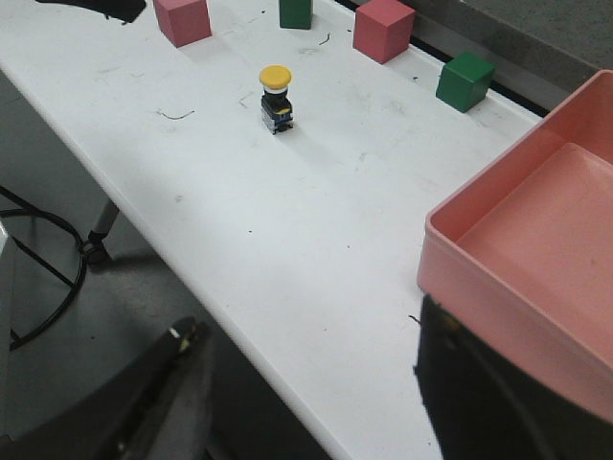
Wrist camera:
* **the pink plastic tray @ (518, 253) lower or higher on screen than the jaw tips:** higher
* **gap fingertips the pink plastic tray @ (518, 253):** 429 mm
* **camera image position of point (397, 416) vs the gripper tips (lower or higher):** lower
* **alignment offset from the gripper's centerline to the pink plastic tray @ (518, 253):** 215 mm to the right and 133 mm down
